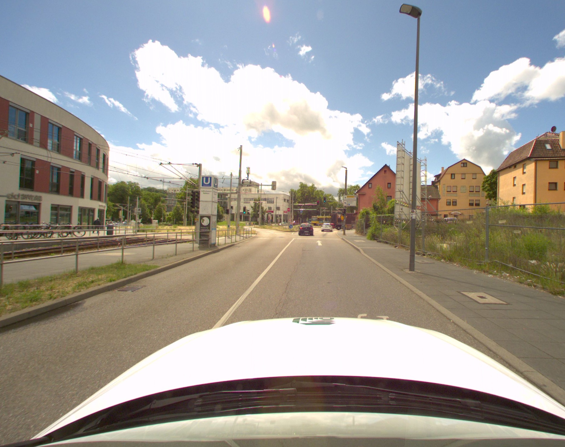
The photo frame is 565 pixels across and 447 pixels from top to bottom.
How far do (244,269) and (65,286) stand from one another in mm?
4237

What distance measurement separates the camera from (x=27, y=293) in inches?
211

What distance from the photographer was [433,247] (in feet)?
34.9

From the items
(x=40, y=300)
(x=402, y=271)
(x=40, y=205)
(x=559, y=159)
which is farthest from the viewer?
(x=559, y=159)

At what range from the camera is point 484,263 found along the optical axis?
7.35 meters

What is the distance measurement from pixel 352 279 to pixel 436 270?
10.0ft

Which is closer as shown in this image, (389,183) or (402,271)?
(402,271)

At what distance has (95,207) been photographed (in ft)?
118

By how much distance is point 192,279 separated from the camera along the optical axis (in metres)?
7.12

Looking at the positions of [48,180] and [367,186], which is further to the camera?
[367,186]

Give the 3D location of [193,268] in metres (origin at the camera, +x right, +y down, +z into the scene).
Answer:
(-2.86, 1.44, 8.79)

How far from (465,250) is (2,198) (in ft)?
106

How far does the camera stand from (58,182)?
2824 centimetres

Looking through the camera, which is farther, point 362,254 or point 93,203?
point 93,203

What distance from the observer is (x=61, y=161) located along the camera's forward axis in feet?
92.8

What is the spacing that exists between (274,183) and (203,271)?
886 inches

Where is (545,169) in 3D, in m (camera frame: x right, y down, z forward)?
(37.75, -7.56, 32.56)

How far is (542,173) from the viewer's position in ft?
107

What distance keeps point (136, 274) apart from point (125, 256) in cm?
374

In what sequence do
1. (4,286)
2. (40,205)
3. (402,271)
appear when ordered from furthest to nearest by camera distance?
(40,205), (402,271), (4,286)

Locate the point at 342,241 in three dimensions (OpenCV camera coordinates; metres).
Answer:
(4.88, 1.42, 19.96)

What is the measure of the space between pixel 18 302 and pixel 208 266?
15.3 feet

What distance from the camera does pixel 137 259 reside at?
959 centimetres
